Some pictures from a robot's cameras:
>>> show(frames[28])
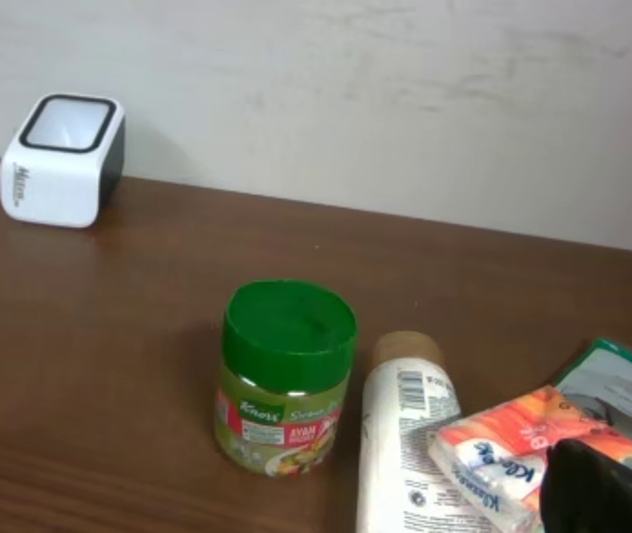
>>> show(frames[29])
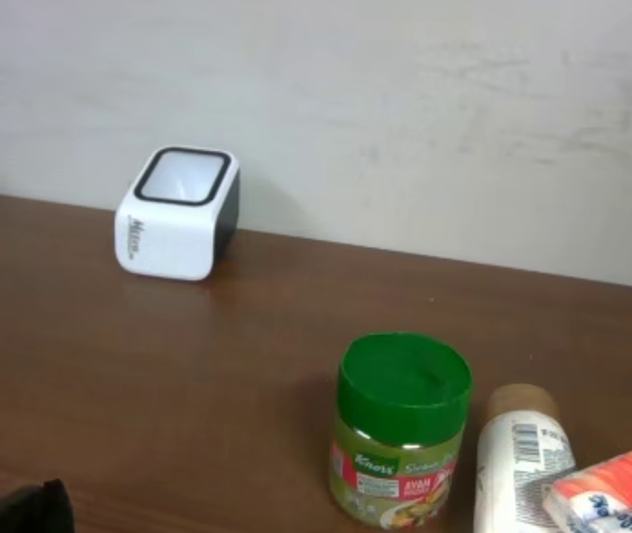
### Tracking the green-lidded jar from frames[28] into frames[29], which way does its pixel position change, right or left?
right

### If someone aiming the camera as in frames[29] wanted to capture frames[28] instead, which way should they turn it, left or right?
right

